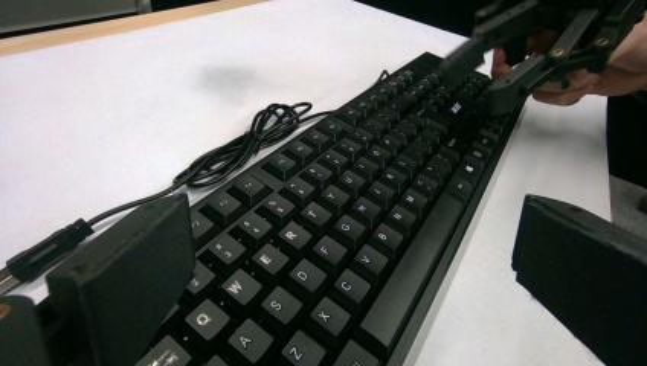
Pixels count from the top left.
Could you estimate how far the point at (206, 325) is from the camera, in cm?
13.3 centimetres
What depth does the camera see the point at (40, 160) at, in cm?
21.1 centimetres
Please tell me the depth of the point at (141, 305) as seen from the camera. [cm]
6.5 centimetres
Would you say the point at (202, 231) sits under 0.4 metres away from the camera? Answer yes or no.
yes
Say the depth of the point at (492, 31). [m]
0.240 metres
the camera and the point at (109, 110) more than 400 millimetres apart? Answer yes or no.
no
